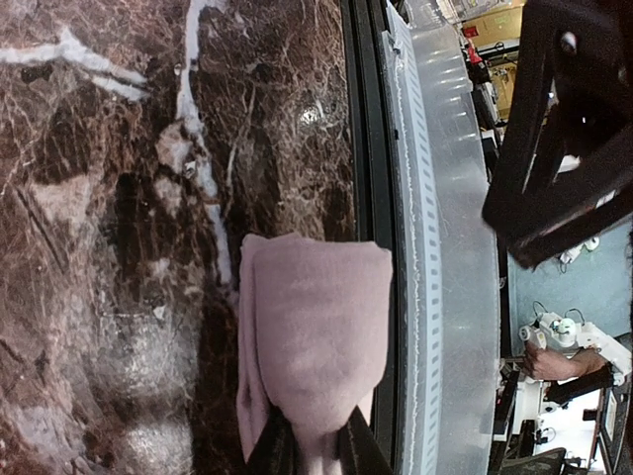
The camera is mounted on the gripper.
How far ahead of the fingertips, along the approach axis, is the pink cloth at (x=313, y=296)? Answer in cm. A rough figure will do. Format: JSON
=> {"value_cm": 1}
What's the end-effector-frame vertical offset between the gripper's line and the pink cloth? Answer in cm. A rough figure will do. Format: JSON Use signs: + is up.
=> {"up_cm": 4}
